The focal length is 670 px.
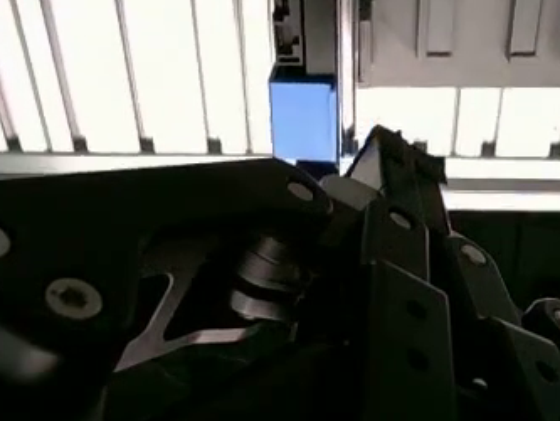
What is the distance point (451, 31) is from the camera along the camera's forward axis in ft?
1.077

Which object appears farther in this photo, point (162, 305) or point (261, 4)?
point (261, 4)

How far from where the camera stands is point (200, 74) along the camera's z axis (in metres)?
0.376

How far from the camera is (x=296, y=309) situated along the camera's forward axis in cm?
11.2

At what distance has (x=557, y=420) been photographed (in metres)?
0.081

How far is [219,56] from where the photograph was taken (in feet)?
1.208

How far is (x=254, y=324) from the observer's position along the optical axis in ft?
0.363

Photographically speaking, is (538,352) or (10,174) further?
(10,174)

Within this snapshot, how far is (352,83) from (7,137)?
27.2cm

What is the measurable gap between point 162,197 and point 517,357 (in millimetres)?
56

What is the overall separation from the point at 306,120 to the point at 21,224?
0.136m

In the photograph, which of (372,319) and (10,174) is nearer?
(372,319)

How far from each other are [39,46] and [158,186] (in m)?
0.311

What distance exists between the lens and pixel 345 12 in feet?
0.642

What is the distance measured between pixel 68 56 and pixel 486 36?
226 millimetres

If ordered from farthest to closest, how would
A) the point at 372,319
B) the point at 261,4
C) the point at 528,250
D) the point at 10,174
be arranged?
the point at 528,250
the point at 10,174
the point at 261,4
the point at 372,319

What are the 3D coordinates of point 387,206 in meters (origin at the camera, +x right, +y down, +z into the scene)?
(0.020, -0.001, 0.124)

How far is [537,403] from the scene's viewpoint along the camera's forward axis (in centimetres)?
8.3

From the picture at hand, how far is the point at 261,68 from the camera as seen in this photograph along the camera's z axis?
1.213ft

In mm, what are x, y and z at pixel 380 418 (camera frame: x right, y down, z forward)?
(11, 22, 71)

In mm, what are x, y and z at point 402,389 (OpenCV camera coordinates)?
(14, 21, 76)

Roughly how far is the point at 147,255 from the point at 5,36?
32.8 centimetres

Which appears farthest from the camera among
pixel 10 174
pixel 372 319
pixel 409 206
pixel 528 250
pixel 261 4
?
pixel 528 250
